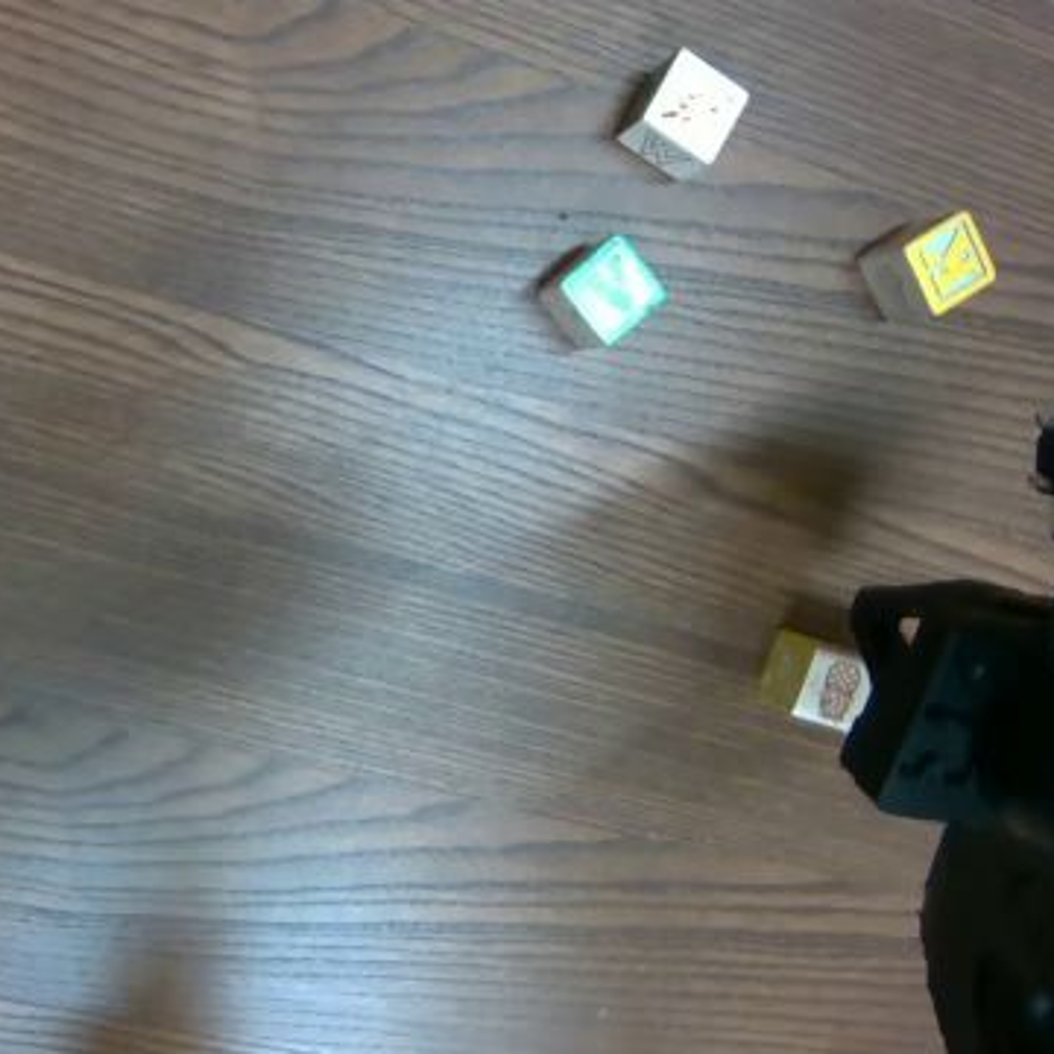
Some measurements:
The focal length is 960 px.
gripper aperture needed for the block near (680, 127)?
Approx. 3.3 cm.

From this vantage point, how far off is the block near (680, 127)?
Approx. 33.7 cm.

